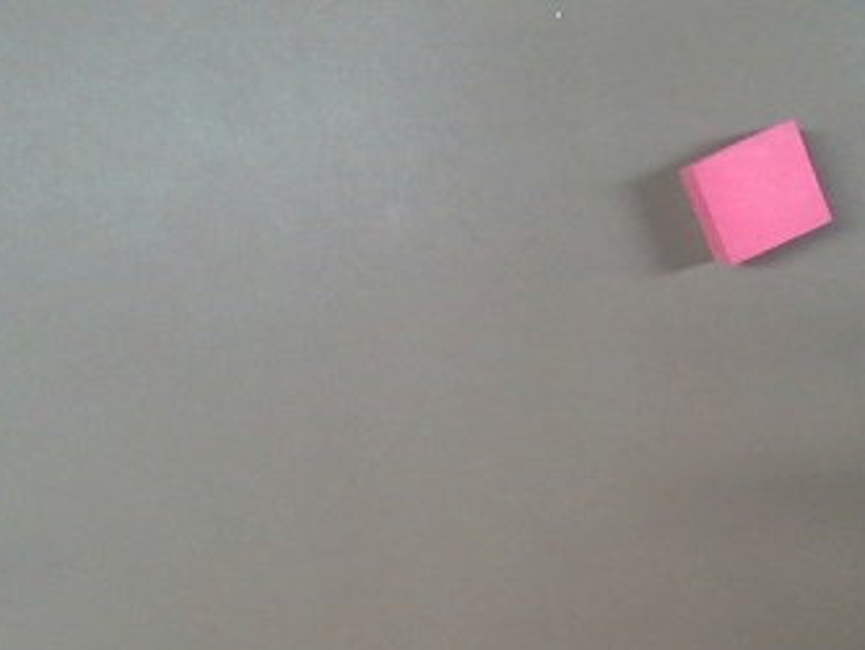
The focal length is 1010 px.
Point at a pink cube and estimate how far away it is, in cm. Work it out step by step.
Position in the image: (754, 191)
Edges: (700, 218), (815, 169)
Size in the image = √((815 - 700)² + (218 - 169)²) = 125 px
True size ≈ 6.6 cm
Distance = focal length · true size / size in the image = 1010 · 6.6 / 125 = 53.3 cm
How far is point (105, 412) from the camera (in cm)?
65.8
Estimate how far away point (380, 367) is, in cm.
64.1
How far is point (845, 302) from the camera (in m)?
0.615
